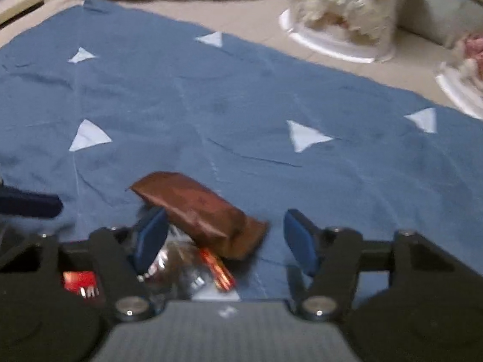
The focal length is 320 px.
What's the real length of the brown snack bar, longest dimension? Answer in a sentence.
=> Physically, the brown snack bar is about 8.8 cm in length.
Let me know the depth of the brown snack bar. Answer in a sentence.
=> The camera is separated from the brown snack bar by 18.9 cm.
